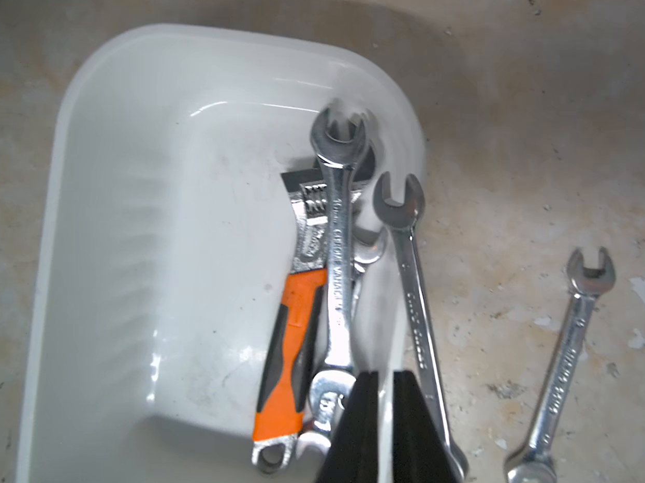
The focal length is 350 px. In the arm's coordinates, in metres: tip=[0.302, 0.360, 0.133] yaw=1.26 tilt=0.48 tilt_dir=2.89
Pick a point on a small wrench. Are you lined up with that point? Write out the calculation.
Small wrench: at (341, 153)
Where the gripper would land: (367, 394)
Gap right in the picture ~ -0.018 m
Gap up in the picture ~ 0.074 m
Picture right, in the arm's axes = (cos(yaw), sin(yaw)) = (cos(1.26), sin(1.26)) = (0.306, 0.952)
Picture up, in the arm's axes = (-sin(yaw), cos(yaw)) = (-0.952, 0.306)
Move = gap right * picture right + gap up * picture up = -0.018 * (0.306, 0.952) + 0.074 * (-0.952, 0.306) = (-0.076, 0.006) m
Target = tip + move = (0.302, 0.360) + (-0.076, 0.006) = (0.226, 0.366) m
Distance to move = sqrt((-0.076)**2 + 0.006**2) = 0.076 m
Lined up (within 0.02 m)? 0.076 >= 0.02, so no
